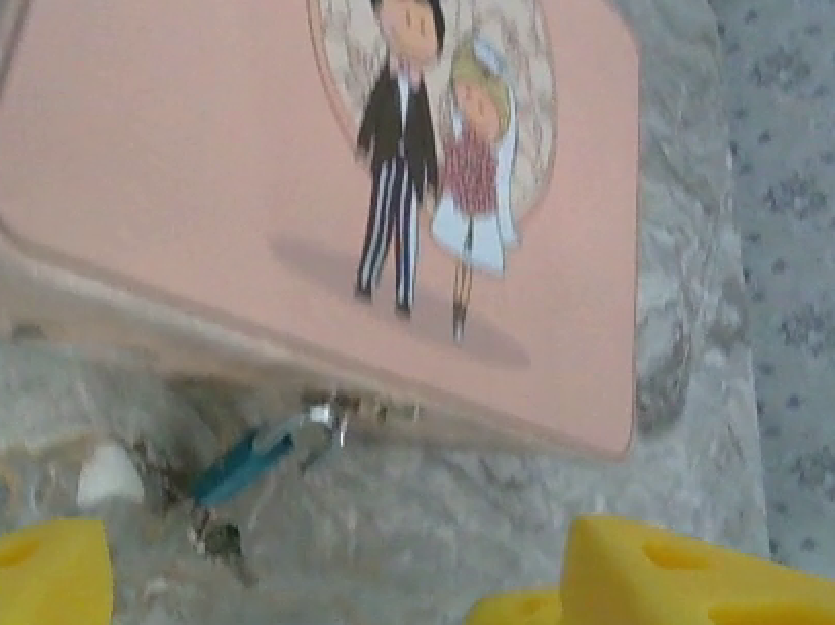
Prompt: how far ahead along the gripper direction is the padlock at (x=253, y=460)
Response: ~110 millimetres

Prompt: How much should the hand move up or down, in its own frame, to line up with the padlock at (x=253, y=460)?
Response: 76 millimetres down

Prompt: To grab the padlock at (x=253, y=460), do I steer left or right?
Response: left

